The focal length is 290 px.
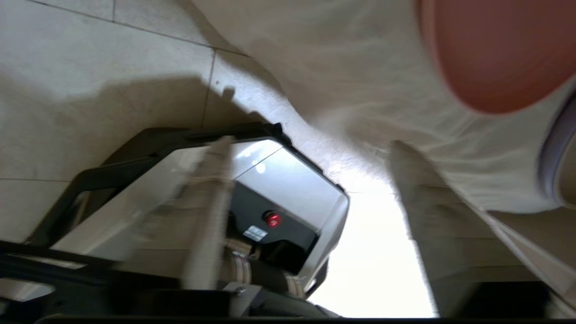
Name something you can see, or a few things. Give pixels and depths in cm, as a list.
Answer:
- pink plate (499,49): 23.5 cm

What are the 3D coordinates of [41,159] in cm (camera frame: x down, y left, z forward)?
(-1.2, 49.9, 58.5)

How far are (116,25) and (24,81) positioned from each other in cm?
19.1

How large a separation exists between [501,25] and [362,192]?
2.711 feet

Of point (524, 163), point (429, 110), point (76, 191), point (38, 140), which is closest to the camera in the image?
point (429, 110)

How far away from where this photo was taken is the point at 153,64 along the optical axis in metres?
0.590

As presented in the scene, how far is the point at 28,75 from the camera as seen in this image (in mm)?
515

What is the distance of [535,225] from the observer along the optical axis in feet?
1.404

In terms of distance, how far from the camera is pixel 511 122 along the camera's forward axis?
0.282 metres

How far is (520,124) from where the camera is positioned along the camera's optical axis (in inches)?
11.22

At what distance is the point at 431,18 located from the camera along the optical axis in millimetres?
191

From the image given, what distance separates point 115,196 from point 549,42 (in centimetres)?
54.1

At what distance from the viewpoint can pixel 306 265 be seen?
666mm

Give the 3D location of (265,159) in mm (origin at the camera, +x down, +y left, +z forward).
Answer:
(-11, 37, 490)

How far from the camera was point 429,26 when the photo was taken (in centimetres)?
19.4

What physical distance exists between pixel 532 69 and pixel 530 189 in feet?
0.573

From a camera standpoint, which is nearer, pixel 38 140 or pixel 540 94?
pixel 540 94

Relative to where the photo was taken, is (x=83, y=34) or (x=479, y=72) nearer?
(x=479, y=72)
